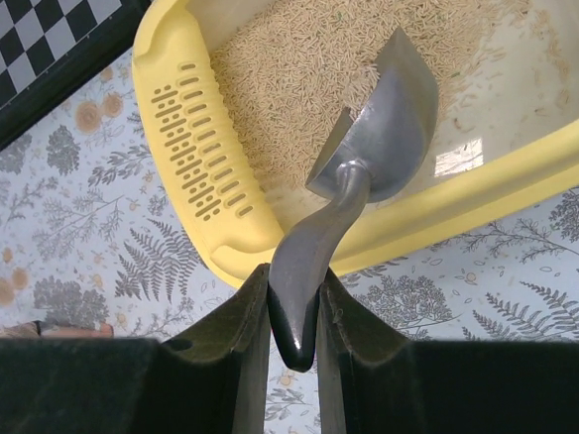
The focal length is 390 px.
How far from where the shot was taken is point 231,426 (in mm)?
60

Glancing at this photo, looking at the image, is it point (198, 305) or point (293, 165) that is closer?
point (293, 165)

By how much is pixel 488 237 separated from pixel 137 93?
33.3 centimetres

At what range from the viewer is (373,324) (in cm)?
8.6

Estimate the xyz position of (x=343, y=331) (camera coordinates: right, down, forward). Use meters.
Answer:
(0.011, 0.024, 0.082)

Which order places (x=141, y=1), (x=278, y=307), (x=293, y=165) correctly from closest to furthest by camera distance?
1. (x=278, y=307)
2. (x=293, y=165)
3. (x=141, y=1)

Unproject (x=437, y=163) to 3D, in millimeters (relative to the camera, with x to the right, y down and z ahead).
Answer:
(131, -47, 342)

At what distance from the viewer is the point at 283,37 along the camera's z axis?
370 millimetres

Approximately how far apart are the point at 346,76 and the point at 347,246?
0.582ft

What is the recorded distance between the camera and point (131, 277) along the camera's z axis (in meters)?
0.472

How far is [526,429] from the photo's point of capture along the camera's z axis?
0.029m

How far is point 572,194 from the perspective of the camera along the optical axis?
31.0cm

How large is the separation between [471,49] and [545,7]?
0.059 metres

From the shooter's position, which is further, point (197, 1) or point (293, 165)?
point (293, 165)

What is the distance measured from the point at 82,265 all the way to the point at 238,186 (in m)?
0.298

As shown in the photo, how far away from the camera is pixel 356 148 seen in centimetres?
17.1

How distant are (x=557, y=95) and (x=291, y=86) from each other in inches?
8.78

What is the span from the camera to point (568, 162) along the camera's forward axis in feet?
0.682

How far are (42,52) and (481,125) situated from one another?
1.576 feet

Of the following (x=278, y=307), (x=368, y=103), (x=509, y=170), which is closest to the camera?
(x=278, y=307)

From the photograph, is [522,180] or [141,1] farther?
[141,1]

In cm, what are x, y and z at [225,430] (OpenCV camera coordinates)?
(-1.0, 3.2, 5.9)

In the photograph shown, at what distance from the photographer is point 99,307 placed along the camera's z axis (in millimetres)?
493
